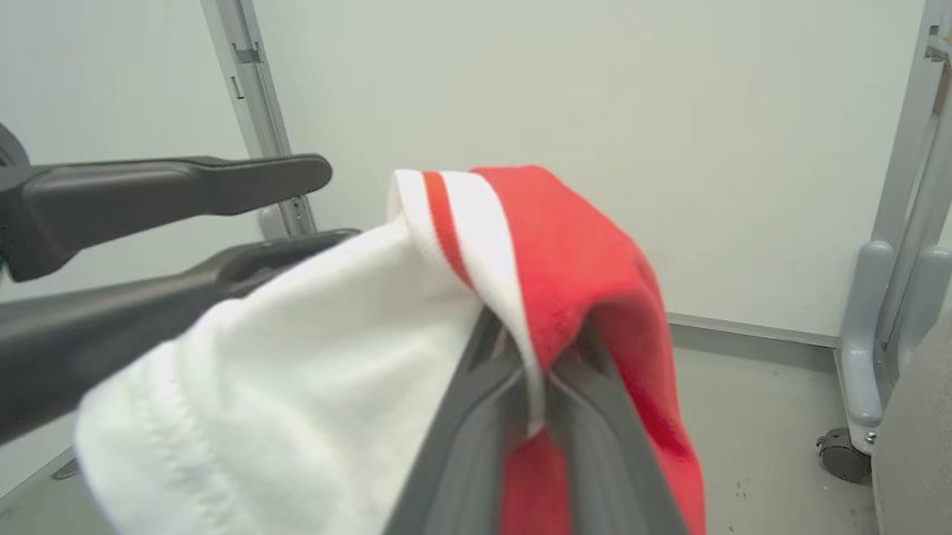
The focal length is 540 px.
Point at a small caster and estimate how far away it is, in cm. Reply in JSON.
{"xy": [841, 458], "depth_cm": 63.6}
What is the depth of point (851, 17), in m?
0.596
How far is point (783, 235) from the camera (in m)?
0.731
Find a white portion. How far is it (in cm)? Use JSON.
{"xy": [601, 14], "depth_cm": 69.3}
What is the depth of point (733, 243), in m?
0.761
